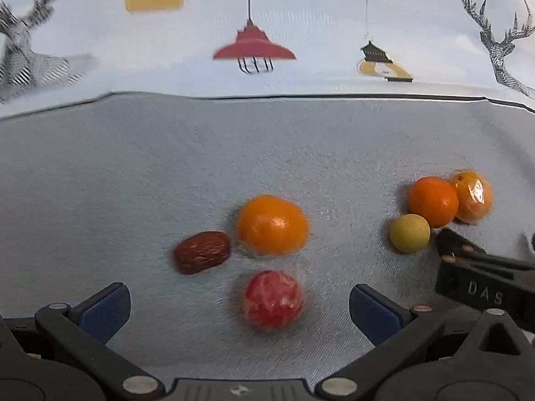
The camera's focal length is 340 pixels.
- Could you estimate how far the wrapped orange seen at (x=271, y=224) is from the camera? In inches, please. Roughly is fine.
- Around 7in
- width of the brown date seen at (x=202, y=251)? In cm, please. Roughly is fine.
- Around 2cm
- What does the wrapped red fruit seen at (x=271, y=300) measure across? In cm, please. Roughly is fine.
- Around 3cm
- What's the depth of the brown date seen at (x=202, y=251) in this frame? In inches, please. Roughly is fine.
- Around 7in
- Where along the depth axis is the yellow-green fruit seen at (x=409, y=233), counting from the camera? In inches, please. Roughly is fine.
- Around 8in
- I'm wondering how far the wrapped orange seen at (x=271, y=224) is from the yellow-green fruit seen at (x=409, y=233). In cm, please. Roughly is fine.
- Around 9cm
